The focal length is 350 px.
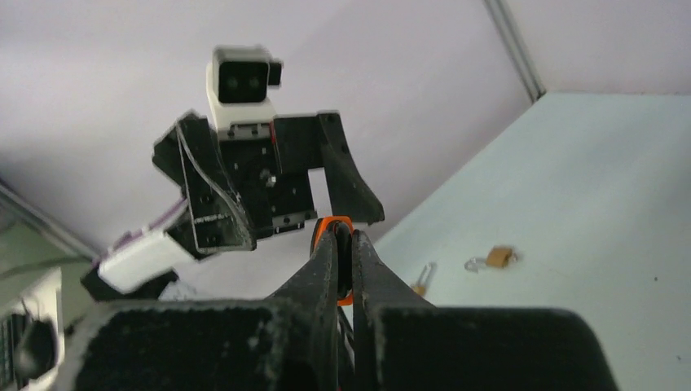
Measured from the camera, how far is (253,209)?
282 millimetres

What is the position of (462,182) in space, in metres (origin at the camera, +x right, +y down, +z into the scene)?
(0.259, -0.032, 0.796)

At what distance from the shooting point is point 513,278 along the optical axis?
531 millimetres

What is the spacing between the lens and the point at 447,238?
0.69m

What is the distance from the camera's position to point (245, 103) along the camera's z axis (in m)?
0.30

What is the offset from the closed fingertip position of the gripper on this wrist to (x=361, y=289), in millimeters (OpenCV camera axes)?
(4, 5, -65)

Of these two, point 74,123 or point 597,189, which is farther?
point 74,123

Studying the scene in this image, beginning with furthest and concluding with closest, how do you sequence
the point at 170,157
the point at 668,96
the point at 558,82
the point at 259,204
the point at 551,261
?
the point at 558,82 → the point at 668,96 → the point at 551,261 → the point at 170,157 → the point at 259,204

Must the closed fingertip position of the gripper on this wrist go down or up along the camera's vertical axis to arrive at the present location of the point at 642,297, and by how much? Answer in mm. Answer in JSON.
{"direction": "down", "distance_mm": 101}

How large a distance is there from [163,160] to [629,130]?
727mm

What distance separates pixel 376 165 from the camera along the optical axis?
851 millimetres

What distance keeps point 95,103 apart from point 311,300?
76.4cm

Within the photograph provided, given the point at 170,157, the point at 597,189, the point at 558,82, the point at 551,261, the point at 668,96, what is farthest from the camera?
the point at 558,82

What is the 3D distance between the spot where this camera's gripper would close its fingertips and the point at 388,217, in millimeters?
763

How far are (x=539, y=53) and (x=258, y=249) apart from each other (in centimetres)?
80.2

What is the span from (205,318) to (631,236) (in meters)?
0.59

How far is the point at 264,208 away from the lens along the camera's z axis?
0.29m

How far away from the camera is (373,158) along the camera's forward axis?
844 millimetres

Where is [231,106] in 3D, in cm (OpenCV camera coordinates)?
(-9.9, -7.7, 29.6)

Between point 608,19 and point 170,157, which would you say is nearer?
point 170,157

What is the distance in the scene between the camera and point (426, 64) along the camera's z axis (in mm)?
811

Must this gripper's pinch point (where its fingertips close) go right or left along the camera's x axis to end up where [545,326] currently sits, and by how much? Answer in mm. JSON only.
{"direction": "right", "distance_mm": 19}

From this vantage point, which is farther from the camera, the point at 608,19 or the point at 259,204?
the point at 608,19

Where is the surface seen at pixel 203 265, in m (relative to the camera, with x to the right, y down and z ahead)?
(-0.333, 0.158, 0.801)

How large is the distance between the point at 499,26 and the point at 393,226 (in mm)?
543

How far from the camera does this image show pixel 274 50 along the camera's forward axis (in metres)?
0.71

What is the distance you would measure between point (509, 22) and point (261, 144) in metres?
0.77
